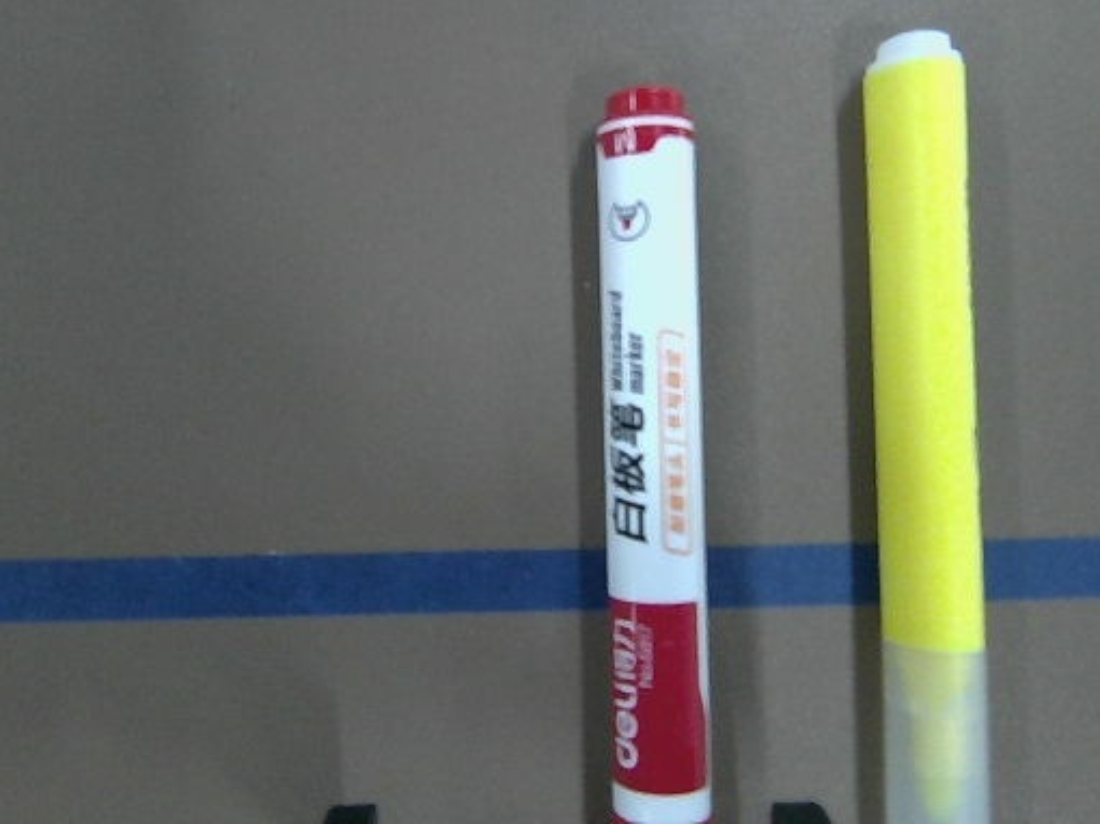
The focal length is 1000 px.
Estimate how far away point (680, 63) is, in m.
0.17
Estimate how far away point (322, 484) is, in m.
0.16
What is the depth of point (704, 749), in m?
0.15
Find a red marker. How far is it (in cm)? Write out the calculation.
Location: (645, 156)
Edges: (604, 456), (699, 454)
Span in the image = √((699 − 604)² + (456 − 454)²) = 95 px
Actual span ≈ 1.4 cm
Depth = focal length × actual span ÷ span in the image = 1000 × 1.4 ÷ 95 = 14.7 cm
